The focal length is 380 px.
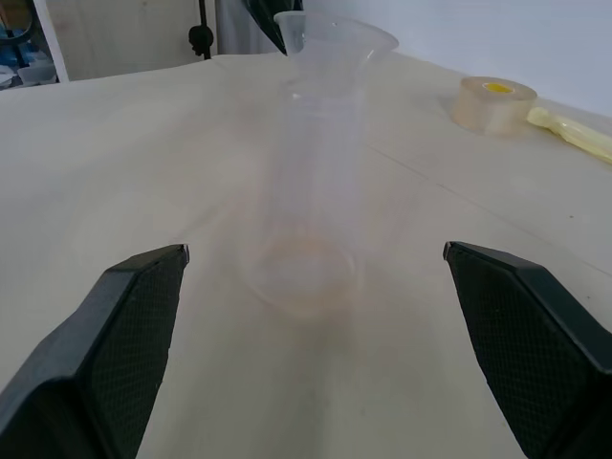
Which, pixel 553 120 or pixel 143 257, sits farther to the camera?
pixel 553 120

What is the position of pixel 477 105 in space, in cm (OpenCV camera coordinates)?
(23.7, -16.6, 50.3)

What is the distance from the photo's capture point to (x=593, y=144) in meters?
0.468

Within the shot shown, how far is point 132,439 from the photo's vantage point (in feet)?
0.218

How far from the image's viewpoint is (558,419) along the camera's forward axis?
6.0 cm

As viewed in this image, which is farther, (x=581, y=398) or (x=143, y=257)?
(x=143, y=257)

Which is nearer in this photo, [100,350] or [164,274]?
[100,350]

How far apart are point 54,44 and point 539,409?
122.8 centimetres

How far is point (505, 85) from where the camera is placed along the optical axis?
530 millimetres

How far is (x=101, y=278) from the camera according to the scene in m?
0.072

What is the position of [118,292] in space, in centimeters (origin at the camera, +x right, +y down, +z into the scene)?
(-3.3, 1.1, 6.8)

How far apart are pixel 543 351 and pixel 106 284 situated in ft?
0.258

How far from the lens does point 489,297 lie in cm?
8.0

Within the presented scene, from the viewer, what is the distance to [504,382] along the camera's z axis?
0.242 ft

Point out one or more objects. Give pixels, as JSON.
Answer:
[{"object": "small clear funnel", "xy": [335, 39]}]

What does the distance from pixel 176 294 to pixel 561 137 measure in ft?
1.911

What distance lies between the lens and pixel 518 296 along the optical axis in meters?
0.070
